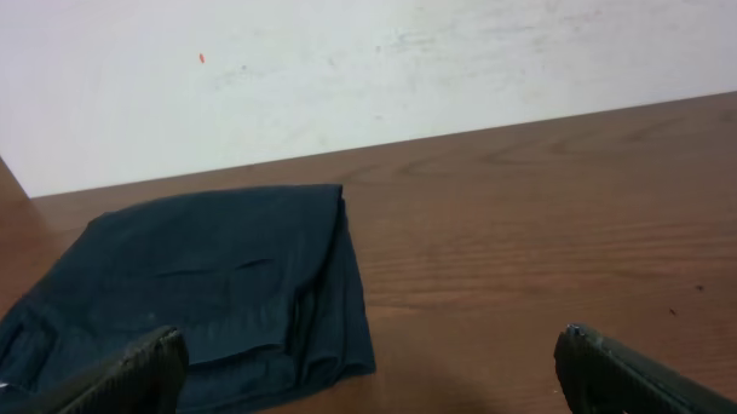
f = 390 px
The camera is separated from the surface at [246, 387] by 10.1 inches.
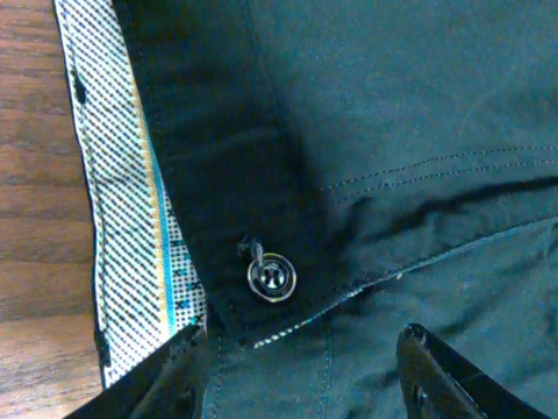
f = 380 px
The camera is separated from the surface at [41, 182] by 4.5 inches.
